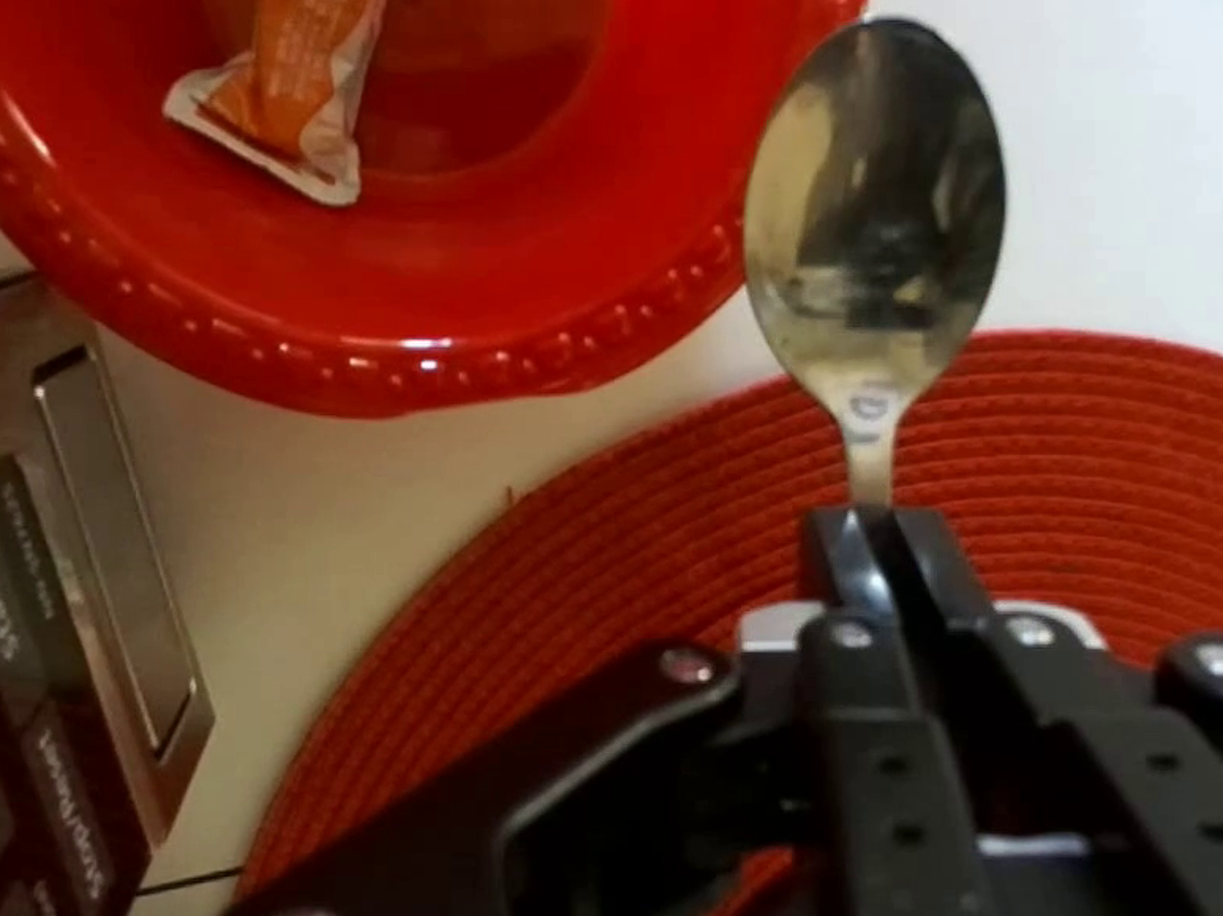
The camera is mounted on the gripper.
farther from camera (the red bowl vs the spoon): The red bowl
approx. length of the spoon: 5 cm
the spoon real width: 4 cm
